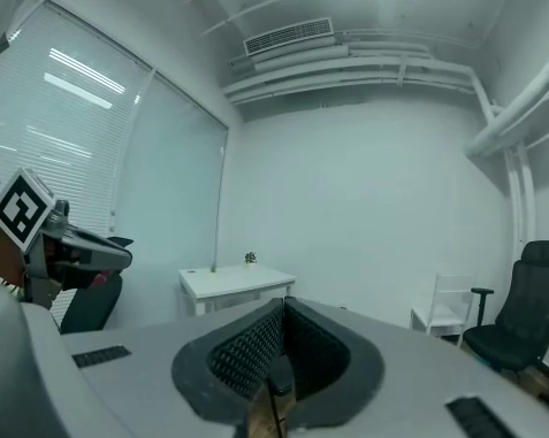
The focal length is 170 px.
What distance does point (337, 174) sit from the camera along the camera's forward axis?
1.766 meters

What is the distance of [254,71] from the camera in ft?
6.025

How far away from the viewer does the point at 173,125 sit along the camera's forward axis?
4.457ft

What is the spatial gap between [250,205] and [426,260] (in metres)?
2.045

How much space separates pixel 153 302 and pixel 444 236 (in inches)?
108.29

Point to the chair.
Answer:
(276,379)

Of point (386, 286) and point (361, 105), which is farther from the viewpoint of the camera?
point (361, 105)

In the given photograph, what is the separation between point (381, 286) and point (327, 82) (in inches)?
89.33

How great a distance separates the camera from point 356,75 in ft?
4.551

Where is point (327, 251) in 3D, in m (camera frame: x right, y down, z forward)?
(0.546, 0.338, 1.735)

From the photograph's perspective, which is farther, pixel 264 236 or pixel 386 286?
pixel 264 236

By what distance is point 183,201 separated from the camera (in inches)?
61.18

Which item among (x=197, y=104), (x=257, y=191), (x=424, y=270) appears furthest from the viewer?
(x=257, y=191)

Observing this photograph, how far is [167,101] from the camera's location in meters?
1.253

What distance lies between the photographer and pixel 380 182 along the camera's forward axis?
1577 millimetres

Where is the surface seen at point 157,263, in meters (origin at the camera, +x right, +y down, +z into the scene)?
(-0.995, 0.383, 1.310)

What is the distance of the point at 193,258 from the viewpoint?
5.521 feet

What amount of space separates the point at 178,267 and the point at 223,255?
24.60 inches
